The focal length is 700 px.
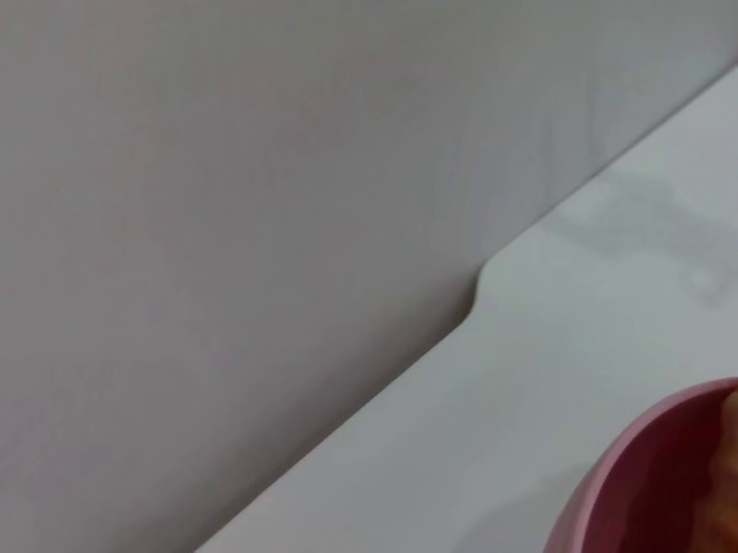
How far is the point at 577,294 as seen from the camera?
0.413 m

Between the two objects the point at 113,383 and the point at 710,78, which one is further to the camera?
the point at 710,78

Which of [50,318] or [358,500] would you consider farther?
[358,500]

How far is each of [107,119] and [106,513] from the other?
17.0 cm

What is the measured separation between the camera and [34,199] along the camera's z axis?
21.6cm

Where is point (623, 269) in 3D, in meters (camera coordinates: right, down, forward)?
(0.158, -0.006, 0.427)

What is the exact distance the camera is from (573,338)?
388 mm

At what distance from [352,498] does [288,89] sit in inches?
7.28

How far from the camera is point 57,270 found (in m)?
0.232

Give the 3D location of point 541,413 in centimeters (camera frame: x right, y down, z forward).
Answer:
(9.0, 6.7, 35.3)

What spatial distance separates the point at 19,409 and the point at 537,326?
0.872ft

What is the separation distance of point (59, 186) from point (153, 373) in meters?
0.093

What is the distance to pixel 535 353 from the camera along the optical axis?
1.255ft

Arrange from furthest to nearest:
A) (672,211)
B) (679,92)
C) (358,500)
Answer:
(679,92), (672,211), (358,500)

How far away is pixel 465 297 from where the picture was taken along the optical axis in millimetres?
443

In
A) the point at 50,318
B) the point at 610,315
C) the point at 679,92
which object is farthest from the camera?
the point at 679,92

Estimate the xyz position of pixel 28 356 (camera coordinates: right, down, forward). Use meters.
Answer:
(-0.112, 0.026, 0.239)

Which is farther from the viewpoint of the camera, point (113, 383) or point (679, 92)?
point (679, 92)

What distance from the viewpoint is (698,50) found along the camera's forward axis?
0.532m

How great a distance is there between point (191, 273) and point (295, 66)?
8.8 cm

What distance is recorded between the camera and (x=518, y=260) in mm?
440

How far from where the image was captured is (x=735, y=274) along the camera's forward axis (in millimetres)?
416

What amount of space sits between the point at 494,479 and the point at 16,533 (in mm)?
201
